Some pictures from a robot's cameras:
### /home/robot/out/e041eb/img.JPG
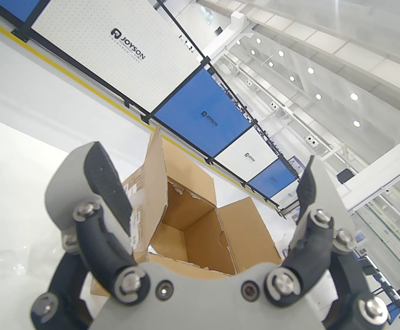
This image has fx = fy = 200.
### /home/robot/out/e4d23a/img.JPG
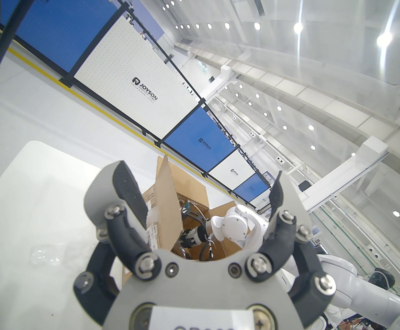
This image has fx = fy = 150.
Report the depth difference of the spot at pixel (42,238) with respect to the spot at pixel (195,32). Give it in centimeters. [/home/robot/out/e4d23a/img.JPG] -813
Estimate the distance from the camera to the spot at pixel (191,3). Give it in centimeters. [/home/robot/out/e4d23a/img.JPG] 705
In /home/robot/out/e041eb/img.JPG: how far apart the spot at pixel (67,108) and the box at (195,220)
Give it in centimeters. 165
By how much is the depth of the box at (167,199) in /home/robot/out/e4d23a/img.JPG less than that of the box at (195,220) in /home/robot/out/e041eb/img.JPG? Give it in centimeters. 33
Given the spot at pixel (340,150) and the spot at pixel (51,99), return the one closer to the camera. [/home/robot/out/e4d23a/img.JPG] spot at pixel (51,99)
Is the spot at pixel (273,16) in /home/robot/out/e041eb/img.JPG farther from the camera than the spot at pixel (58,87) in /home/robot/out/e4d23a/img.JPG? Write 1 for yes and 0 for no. 1
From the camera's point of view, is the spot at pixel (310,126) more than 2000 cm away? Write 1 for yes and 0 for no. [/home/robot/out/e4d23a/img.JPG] 0
